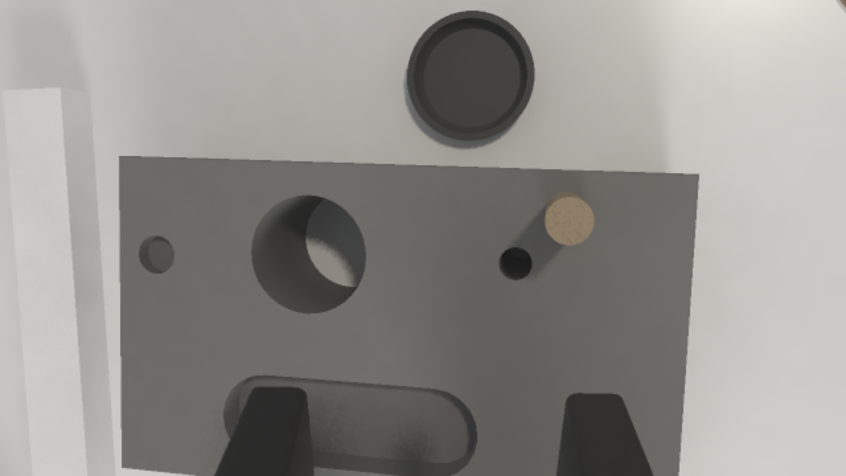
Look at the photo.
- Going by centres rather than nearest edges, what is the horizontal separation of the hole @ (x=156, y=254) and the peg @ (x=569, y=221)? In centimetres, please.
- roughly 15.2 cm
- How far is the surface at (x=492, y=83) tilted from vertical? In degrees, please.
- roughly 90°
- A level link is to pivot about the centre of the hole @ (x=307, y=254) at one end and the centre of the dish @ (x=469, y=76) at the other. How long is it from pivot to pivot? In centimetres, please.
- roughly 8.7 cm
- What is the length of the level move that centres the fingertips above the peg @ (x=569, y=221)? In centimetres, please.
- roughly 3.3 cm
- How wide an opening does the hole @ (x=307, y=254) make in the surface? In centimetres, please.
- roughly 4.4 cm
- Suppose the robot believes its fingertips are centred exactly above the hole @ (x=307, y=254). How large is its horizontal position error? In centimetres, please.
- roughly 7.0 cm
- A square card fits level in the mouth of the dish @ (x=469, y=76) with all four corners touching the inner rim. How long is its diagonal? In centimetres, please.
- roughly 4.7 cm
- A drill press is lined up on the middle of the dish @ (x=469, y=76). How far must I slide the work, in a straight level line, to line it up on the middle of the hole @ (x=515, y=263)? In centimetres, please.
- roughly 7.4 cm
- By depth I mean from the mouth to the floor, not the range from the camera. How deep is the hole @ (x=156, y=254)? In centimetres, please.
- roughly 0.7 cm
